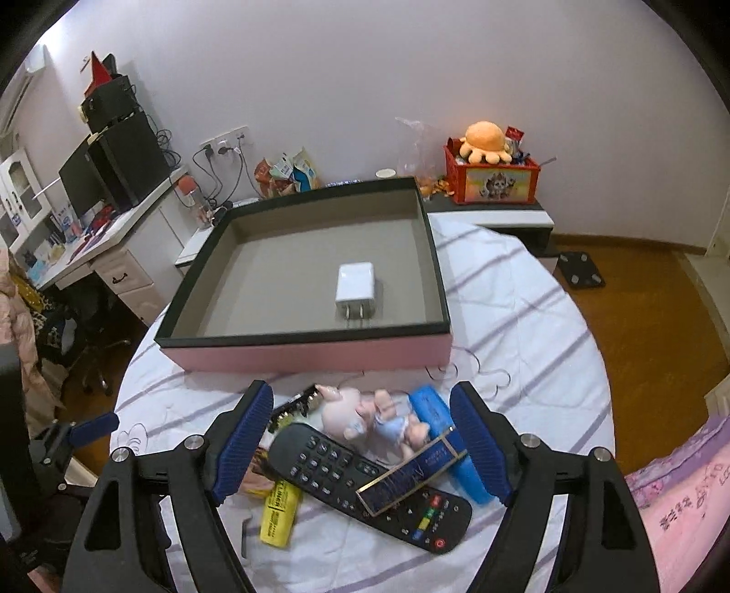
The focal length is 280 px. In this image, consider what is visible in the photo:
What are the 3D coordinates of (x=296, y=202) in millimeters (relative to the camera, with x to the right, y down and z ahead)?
(-88, -153, 365)

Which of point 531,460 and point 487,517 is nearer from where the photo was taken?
point 531,460

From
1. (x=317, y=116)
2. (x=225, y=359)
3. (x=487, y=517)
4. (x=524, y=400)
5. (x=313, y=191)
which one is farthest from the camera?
(x=317, y=116)

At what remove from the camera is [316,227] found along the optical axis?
38.3cm

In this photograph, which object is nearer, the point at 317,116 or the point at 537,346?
the point at 537,346

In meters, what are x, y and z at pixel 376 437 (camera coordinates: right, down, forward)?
(0.012, 0.088, 0.186)

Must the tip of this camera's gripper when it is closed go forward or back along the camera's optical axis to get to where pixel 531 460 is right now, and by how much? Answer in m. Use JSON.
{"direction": "back", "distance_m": 0.068}

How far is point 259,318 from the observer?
29.6 centimetres

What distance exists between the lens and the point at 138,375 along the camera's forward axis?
279 mm

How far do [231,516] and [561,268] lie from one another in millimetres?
1524

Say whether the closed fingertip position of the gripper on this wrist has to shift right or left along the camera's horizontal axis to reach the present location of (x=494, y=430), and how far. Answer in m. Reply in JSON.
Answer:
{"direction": "right", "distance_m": 0.042}

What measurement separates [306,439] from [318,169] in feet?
3.688

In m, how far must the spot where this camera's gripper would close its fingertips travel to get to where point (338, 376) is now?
0.115

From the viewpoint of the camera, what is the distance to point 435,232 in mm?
338

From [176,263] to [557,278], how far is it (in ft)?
5.693

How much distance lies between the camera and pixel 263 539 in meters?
0.149

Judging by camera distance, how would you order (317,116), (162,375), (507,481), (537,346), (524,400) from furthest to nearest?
(317,116), (162,375), (537,346), (524,400), (507,481)

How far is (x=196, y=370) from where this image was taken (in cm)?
26.8

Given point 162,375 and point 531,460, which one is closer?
point 531,460

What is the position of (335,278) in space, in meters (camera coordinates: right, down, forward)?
(-0.028, -0.038, 0.313)

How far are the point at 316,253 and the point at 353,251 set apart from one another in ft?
0.157

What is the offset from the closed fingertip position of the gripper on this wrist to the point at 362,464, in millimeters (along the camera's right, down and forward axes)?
(1, 67, 42)

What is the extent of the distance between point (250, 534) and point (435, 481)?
0.152 m

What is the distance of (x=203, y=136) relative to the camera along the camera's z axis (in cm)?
91.1

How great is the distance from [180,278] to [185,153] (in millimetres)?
598

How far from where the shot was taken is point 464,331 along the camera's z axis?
0.796 ft

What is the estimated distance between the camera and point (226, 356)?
237 mm
